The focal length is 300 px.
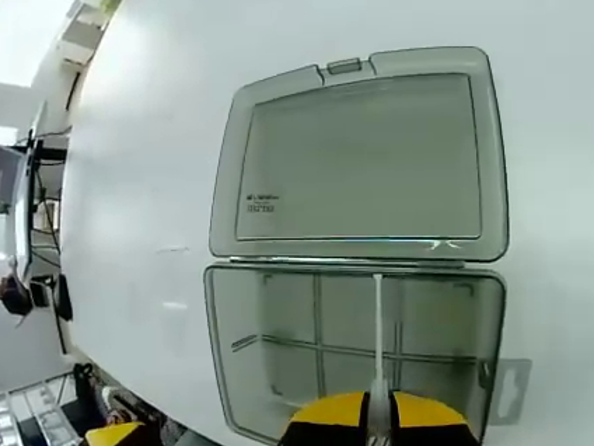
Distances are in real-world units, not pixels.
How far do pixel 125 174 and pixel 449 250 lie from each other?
1.205ft

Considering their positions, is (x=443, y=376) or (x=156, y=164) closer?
(x=443, y=376)

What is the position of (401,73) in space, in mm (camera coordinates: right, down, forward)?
(54, -87, 147)

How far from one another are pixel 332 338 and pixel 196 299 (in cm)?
13.1

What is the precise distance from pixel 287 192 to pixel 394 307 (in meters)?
0.092

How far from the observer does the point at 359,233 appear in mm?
148

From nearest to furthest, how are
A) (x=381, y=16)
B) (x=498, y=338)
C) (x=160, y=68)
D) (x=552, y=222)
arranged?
(x=498, y=338)
(x=552, y=222)
(x=381, y=16)
(x=160, y=68)

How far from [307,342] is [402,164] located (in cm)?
12.9

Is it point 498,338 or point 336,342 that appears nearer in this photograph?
point 498,338

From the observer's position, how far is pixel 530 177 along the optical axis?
0.124 metres

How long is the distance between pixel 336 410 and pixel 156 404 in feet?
1.134

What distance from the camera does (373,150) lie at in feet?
0.503

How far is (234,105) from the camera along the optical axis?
0.645ft

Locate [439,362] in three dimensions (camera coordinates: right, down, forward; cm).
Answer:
(8.1, 8.2, 14.4)

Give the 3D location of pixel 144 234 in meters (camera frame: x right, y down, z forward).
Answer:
(-0.169, 0.007, 0.294)

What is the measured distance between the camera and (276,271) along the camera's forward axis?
20.1 centimetres

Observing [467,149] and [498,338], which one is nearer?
[498,338]

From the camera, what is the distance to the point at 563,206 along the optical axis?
0.113 m

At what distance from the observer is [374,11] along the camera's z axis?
0.581 ft

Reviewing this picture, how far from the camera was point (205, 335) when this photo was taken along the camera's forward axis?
0.242 meters

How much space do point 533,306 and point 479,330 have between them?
0.035 metres

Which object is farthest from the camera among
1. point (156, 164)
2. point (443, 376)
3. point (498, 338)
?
point (156, 164)

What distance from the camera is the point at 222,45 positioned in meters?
0.255
